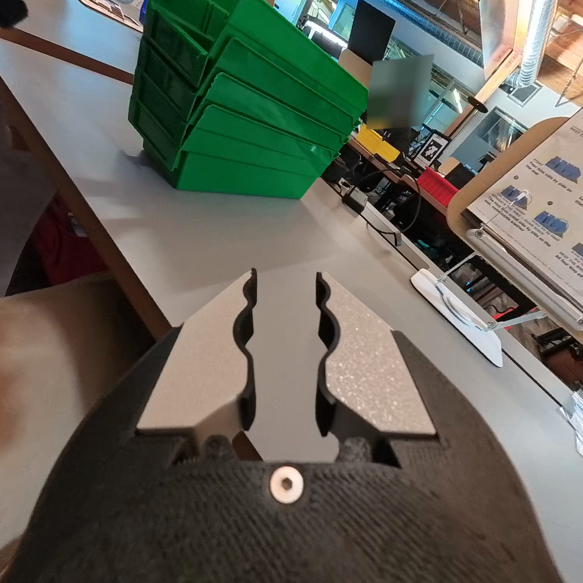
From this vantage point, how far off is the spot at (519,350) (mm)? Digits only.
643
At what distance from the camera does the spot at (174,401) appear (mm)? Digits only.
68
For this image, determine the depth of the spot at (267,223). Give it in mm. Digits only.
387
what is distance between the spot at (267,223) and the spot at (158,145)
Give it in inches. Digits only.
6.1
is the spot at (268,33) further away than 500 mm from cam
No.
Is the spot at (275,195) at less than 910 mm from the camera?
Yes.
